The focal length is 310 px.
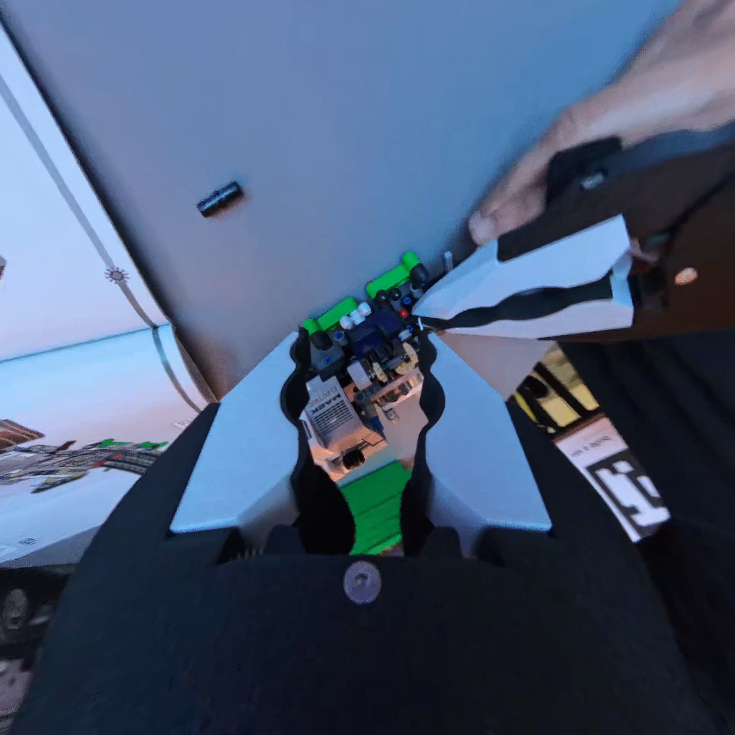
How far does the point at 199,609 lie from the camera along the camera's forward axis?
0.046m

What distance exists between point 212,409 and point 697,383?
363mm

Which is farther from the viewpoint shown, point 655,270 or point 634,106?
point 655,270

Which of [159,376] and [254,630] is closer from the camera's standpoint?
[254,630]

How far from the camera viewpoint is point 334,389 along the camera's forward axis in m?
0.169

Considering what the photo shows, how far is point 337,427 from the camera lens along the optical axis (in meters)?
0.166

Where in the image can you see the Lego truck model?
(332, 414)

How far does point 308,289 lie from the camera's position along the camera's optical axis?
0.160 metres

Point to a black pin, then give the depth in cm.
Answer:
(219, 199), 10.6 cm

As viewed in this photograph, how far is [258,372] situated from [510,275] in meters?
0.109

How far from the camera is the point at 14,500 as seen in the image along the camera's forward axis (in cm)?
17.4

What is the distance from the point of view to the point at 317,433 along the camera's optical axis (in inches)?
6.54

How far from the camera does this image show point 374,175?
13.0cm

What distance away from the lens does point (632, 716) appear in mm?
38

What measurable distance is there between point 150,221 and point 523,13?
0.491 feet

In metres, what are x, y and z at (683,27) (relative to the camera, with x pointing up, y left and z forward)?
(0.121, -0.113, 0.110)

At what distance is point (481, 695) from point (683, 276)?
0.141 m

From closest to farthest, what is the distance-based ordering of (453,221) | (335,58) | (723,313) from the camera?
(335,58)
(723,313)
(453,221)

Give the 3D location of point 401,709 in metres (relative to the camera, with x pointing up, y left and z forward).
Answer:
(-0.042, -0.004, 0.038)

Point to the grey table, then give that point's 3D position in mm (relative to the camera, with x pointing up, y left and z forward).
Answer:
(318, 119), at (85, 17, 106)
